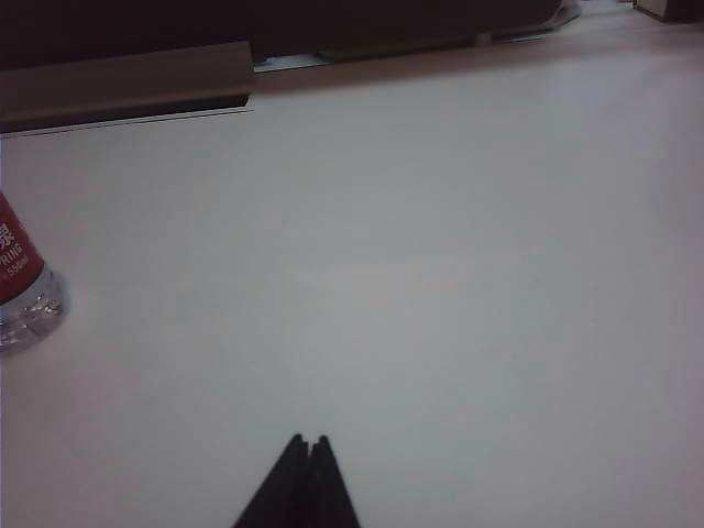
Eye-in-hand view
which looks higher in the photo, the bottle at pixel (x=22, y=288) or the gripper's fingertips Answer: The bottle at pixel (x=22, y=288).
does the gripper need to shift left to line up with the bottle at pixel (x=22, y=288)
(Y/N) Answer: Y.
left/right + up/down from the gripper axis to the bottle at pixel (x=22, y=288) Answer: Left: 203 millimetres; down: 95 millimetres.
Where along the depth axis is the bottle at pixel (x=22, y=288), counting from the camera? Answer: 311 millimetres.
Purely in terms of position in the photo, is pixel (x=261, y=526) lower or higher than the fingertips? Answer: Lower.
